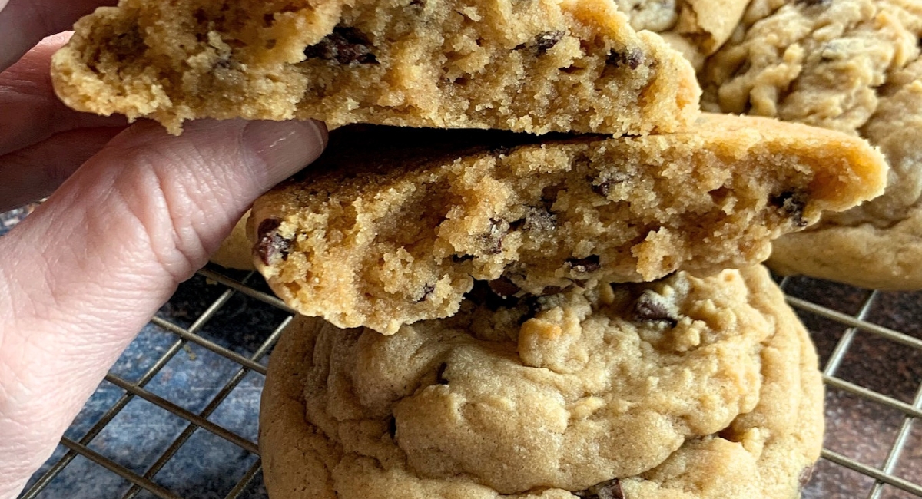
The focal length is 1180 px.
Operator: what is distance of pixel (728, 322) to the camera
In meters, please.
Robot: 0.219 metres
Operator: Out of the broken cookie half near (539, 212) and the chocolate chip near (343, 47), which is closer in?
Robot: the chocolate chip
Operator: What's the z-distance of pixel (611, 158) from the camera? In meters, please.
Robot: 0.194 metres
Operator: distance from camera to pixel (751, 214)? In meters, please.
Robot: 0.198 metres
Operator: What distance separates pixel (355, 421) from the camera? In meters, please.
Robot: 0.215 metres
